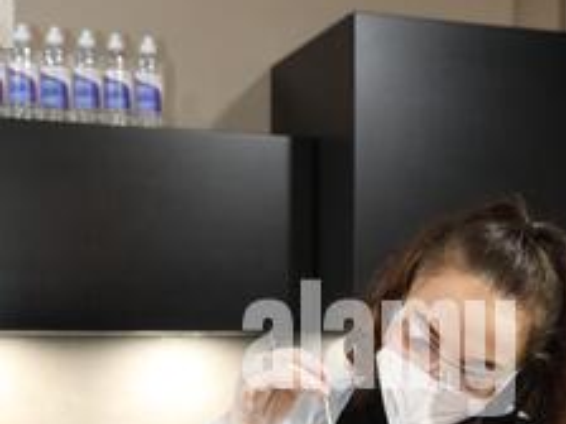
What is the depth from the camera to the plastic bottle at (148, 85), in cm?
253.5
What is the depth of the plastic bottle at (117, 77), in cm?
249.8
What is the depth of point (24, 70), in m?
2.426
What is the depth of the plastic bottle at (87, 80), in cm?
247.3
